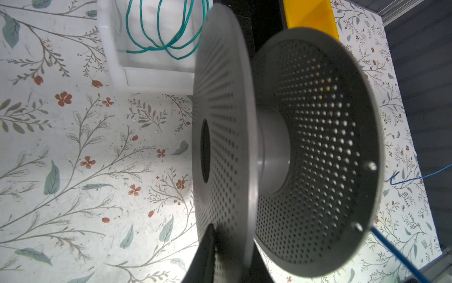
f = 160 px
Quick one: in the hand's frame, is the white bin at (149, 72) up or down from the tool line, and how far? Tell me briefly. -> Moving 2.8 inches up aligns it.
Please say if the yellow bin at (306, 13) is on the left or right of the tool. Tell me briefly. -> Right, judging by the image.
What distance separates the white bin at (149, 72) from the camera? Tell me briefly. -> I'd say 7.7 inches.
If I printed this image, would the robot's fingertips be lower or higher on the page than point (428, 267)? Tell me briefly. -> In the image, the robot's fingertips appear higher than point (428, 267).
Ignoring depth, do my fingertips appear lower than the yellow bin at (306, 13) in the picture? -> Yes.
